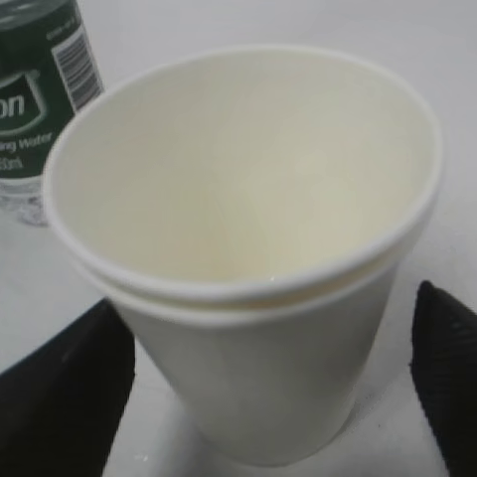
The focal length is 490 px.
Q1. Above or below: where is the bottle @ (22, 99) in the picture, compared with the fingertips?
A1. In the picture, the bottle @ (22, 99) is above the fingertips.

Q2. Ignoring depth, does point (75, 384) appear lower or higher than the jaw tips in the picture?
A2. Point (75, 384) is lower in the picture.

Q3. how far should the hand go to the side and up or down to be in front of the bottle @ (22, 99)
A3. Move the gripper 8.3 cm to the left and 4.2 cm up.

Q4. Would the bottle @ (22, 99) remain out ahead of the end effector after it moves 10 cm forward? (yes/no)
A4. No

